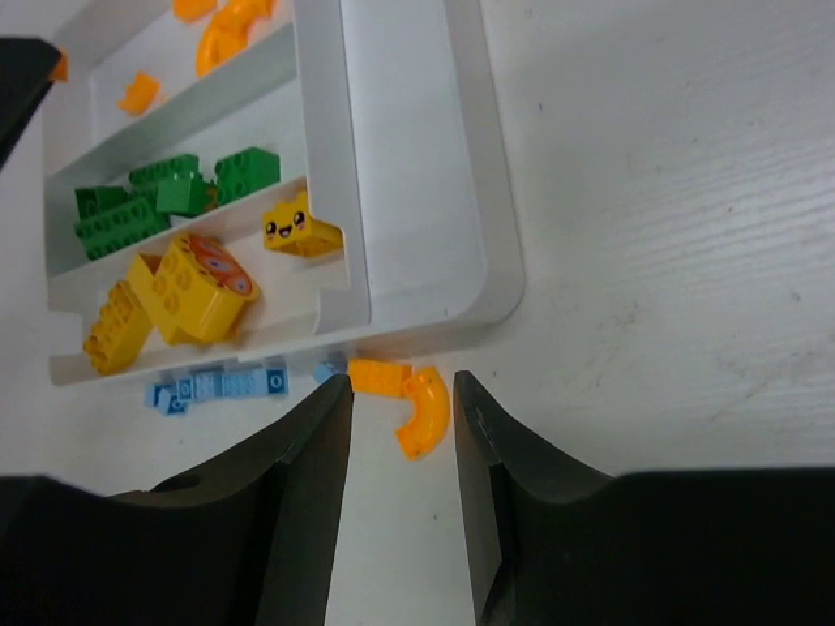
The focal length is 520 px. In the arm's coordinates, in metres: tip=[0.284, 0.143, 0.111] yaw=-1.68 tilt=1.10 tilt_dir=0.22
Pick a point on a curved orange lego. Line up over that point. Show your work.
Curved orange lego: at (422, 433)
Where the gripper would land: (516, 382)
Offset right in the image ≈ -0.045 m
Offset up in the image ≈ -0.022 m
Image right, in the arm's axes = (cos(yaw), sin(yaw)) = (cos(-1.68), sin(-1.68)) = (-0.109, -0.994)
Image up, in the arm's axes = (-sin(yaw), cos(yaw)) = (0.994, -0.109)
Move = offset right · image right + offset up · image up = -0.045 · (-0.109, -0.994) + (-0.022) · (0.994, -0.109) = (-0.017, 0.047) m
Goal = tip + move = (0.284, 0.143) + (-0.017, 0.047) = (0.267, 0.190) m
Length of the move = √((-0.017)² + 0.047²) = 0.050 m
Lined up before moving (within 0.02 m)? 0.050 ≥ 0.02, so no
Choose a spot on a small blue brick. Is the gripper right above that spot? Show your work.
Small blue brick: at (172, 404)
Where the gripper would land: (516, 382)
Offset right in the image ≈ -0.224 m
Offset up in the image ≈ -0.011 m
Image right, in the arm's axes = (cos(yaw), sin(yaw)) = (cos(-1.68), sin(-1.68)) = (-0.109, -0.994)
Image up, in the arm's axes = (-sin(yaw), cos(yaw)) = (0.994, -0.109)
Move = offset right · image right + offset up · image up = -0.224 · (-0.109, -0.994) + (-0.011) · (0.994, -0.109) = (0.013, 0.224) m
Goal = tip + move = (0.284, 0.143) + (0.013, 0.224) = (0.297, 0.367) m
Length of the move = √(0.013² + 0.224²) = 0.224 m
Lined up (within 0.02 m)? 0.224 ≥ 0.02, so no
